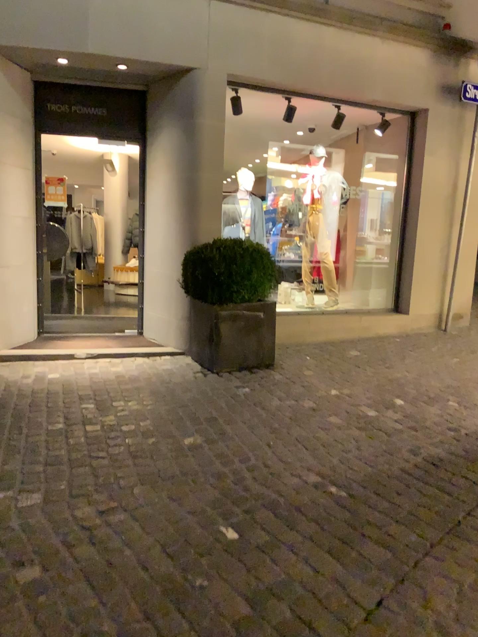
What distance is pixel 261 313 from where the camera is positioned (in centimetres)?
458

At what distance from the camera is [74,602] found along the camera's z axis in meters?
1.77

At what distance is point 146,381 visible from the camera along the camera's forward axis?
169 inches

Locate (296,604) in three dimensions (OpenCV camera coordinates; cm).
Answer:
(20, 100, 180)

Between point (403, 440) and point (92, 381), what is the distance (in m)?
2.40

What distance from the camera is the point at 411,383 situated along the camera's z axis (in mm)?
4301

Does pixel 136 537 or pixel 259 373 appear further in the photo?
pixel 259 373

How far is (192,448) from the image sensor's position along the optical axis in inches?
119

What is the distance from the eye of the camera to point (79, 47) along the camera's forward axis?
444cm

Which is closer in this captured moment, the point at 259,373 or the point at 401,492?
the point at 401,492

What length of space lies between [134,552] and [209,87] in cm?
408

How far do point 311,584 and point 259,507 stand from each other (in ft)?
1.77

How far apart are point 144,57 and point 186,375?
2761 millimetres

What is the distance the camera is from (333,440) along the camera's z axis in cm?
315

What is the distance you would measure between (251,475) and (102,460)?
0.80 m

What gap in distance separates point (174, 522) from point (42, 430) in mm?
1329

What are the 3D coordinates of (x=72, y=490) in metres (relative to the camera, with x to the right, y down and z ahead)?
(-0.79, 0.85, 2.51)

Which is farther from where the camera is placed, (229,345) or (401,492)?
(229,345)

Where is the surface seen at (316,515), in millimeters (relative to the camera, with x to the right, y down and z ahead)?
(346, 901, 2336)

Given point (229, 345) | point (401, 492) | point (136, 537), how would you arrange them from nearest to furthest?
point (136, 537) < point (401, 492) < point (229, 345)

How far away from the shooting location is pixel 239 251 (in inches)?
173

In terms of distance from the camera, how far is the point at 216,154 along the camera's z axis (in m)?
4.89

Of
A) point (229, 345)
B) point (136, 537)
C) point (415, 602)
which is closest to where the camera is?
point (415, 602)
